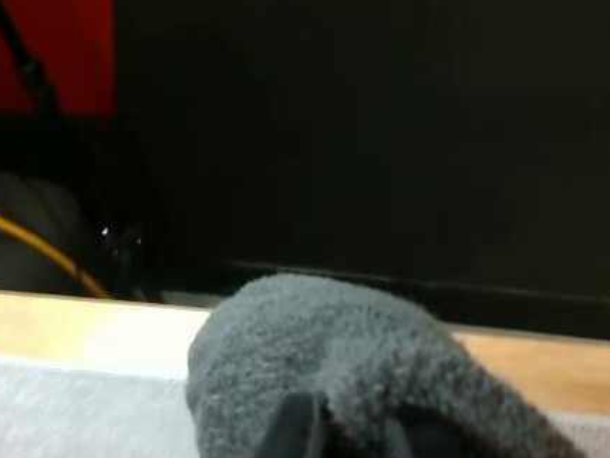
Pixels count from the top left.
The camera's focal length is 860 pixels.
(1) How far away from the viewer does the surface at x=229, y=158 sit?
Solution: 47.2 in.
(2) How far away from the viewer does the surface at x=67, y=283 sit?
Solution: 44.7 in.
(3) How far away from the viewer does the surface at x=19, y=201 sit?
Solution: 47.2 in.
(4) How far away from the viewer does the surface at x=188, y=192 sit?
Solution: 49.9 in.
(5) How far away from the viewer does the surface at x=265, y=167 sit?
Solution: 47.0 in.
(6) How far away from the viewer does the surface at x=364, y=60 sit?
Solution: 40.4 in.
